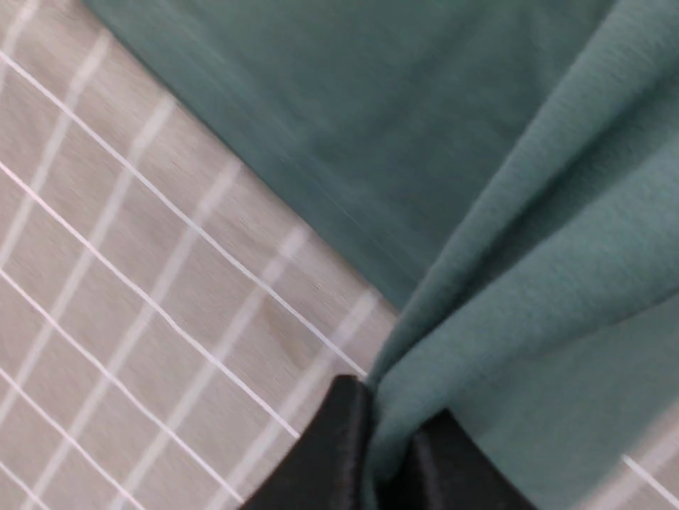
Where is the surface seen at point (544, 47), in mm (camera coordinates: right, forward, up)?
(72, 222, 72)

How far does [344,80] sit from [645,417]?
0.17 metres

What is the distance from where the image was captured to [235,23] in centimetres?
26.0

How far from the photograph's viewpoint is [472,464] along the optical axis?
0.08 m

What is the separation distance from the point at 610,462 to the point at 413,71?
0.17 meters

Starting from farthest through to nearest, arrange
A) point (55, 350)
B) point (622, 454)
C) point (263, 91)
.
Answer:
1. point (55, 350)
2. point (263, 91)
3. point (622, 454)

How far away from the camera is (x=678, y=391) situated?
0.23m

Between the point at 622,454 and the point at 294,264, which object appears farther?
the point at 294,264

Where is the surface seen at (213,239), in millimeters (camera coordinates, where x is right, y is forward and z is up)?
(-55, 284, 7)

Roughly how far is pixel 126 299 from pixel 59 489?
0.12 metres

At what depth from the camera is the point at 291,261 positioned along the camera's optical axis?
0.894 ft

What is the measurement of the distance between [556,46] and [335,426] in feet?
0.58

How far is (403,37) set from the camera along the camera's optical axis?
237 mm

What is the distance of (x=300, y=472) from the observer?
82 millimetres

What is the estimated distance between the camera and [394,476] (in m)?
0.10

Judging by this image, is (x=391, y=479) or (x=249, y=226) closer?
(x=391, y=479)

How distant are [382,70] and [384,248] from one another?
68 mm

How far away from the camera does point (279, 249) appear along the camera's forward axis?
0.897 ft

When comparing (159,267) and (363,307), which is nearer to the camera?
(363,307)

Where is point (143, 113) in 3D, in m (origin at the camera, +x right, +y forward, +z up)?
(-0.086, 0.285, 0.062)

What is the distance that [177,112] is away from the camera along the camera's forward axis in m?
0.28

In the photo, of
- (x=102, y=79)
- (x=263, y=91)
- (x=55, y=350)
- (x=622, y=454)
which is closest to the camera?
(x=622, y=454)

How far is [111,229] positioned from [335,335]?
0.12 metres
